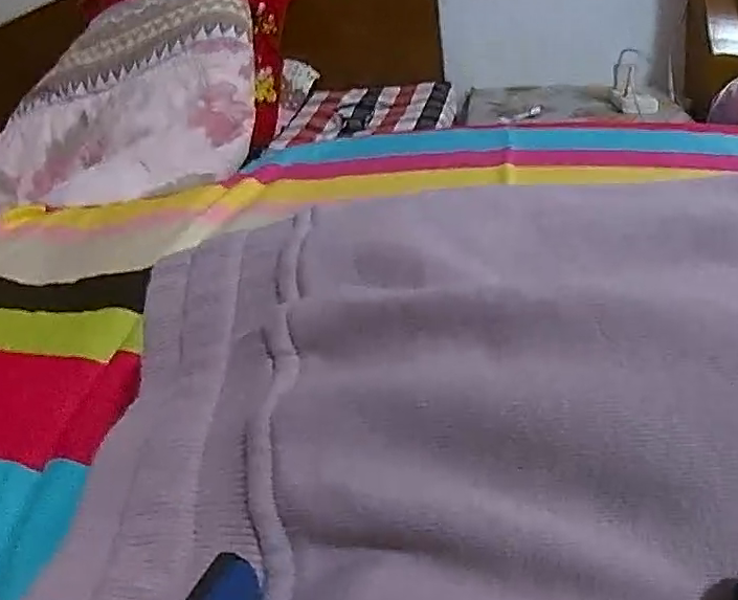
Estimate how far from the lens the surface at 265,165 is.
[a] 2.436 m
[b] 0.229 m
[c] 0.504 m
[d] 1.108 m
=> c
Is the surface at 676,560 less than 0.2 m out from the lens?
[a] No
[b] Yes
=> b
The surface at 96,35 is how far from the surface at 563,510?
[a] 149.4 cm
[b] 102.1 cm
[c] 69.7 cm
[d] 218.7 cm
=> a
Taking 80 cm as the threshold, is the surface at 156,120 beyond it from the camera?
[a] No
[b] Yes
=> b
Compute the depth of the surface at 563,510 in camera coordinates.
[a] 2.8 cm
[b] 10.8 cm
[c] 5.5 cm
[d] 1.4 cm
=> b
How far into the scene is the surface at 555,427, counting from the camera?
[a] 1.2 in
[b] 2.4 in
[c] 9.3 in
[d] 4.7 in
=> d
